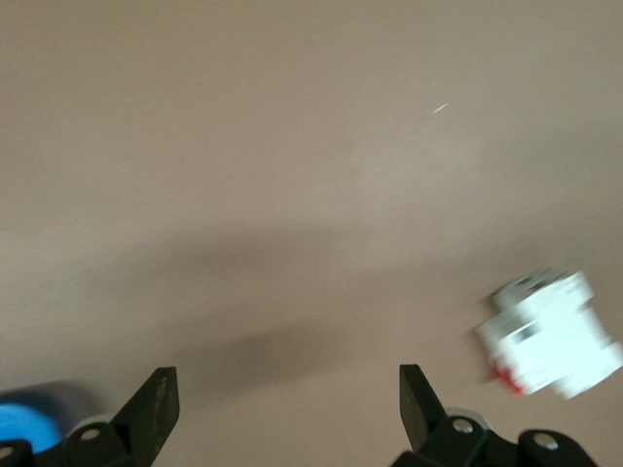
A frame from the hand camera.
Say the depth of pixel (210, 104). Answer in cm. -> 27.6 cm.
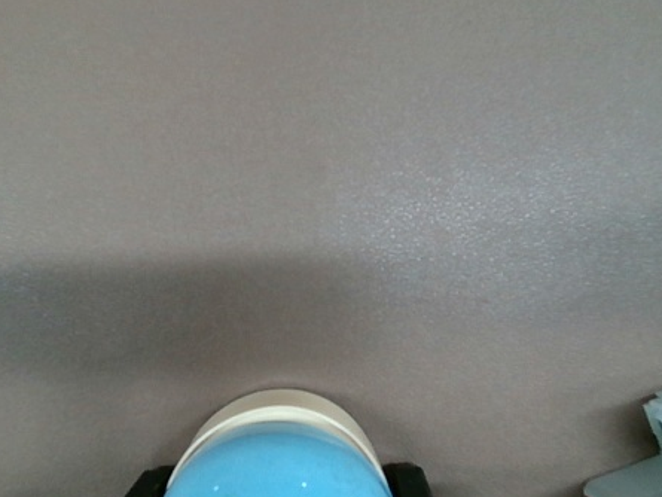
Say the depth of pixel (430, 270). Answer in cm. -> 15.1 cm.
